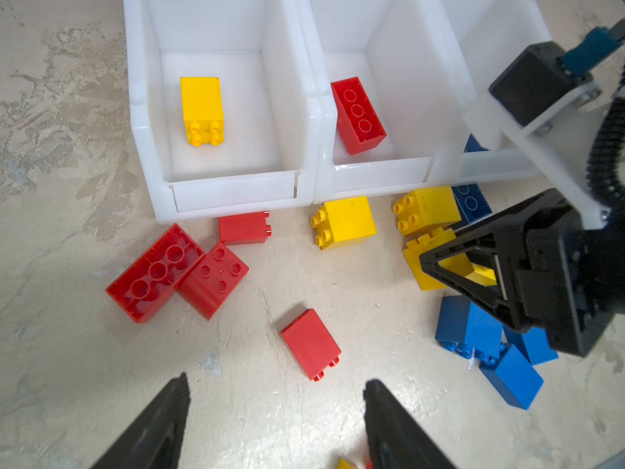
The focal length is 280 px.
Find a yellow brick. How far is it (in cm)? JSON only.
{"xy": [202, 100], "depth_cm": 22.2}
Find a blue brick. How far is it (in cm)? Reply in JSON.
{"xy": [514, 377], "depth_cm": 22.9}
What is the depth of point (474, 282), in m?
0.205
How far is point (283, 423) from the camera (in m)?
0.205
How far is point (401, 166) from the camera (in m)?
0.227
